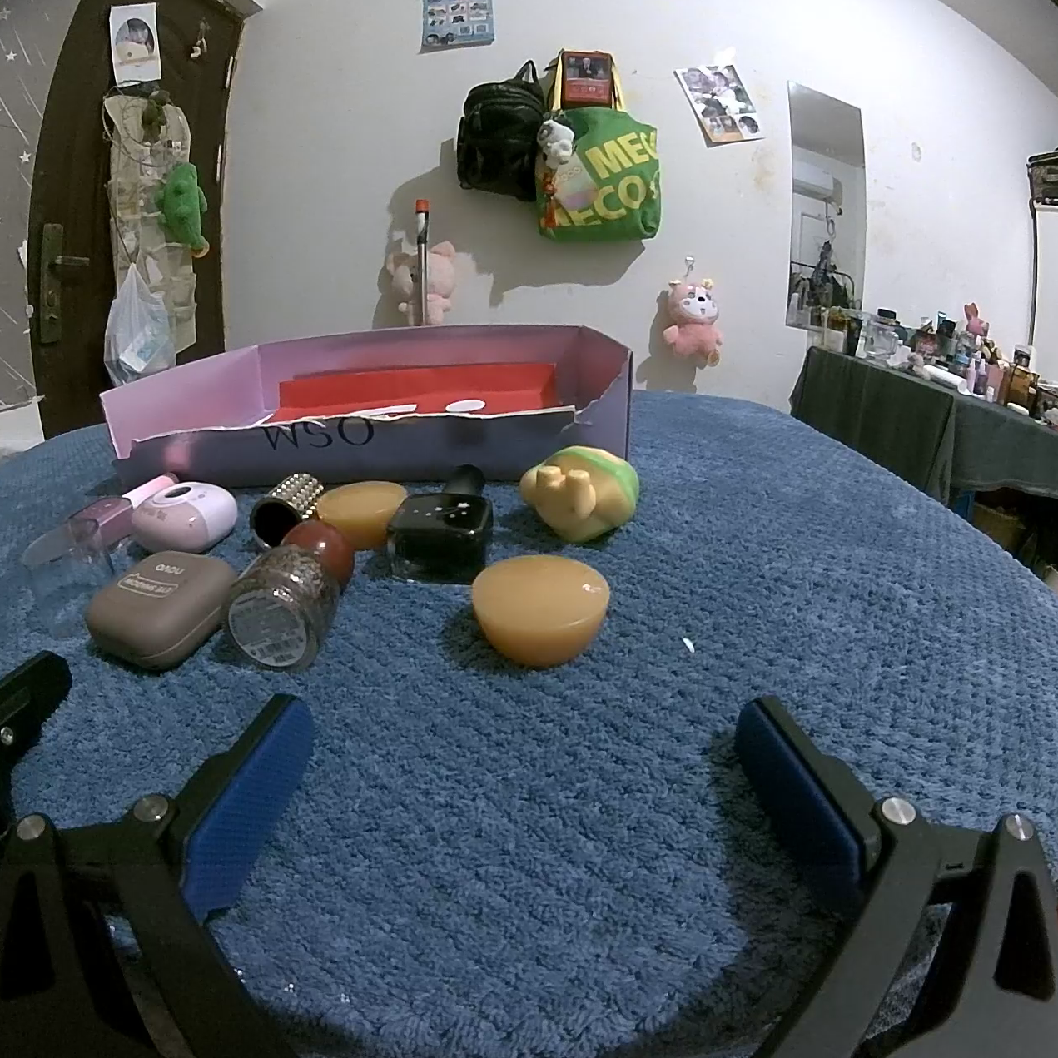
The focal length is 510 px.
[request] For the yellow-green toy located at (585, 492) to end up at the glitter jar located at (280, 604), does it shift right or left?
[reply] left
[request] The box located at (169, 435) doesn't move. Which way, right or left, does the black bottle need to travel in the image to reach it?
[reply] left
[request] The yellow-green toy stays put while the glitter jar is moved to it. Is that move closer to the camera or farther from the camera?
[reply] farther
[request] Is the yellow-green toy narrower than a width of 0.8 in?
[reply] no
[request] Moving the glitter jar so it sits at the box located at (169, 435): farther from the camera, or closer to the camera?
[reply] farther
[request] Relative to where the box located at (169, 435) is in the frame, is the glitter jar up or down?
[reply] down
